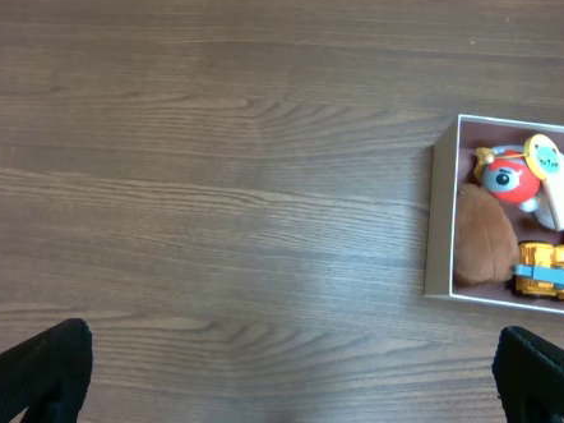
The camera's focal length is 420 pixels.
<question>Determine if the end effector, advanced 10 cm along its pointing direction, would still be short of the yellow toy truck. Return a boolean.</question>
<answer>true</answer>
<question>How far should the end effector advance along its axis to be level with the brown plush? A rough figure will do. Answer in a sentence.</question>
<answer>The gripper's remaining advance to be level with the brown plush is 28 cm.</answer>
<question>Give the horizontal offset in the image from the fingertips to the yellow toy truck. A rough figure will do. Answer in a sentence.</question>
<answer>To line the gripper up with the yellow toy truck, it needs to move 26 cm right.</answer>
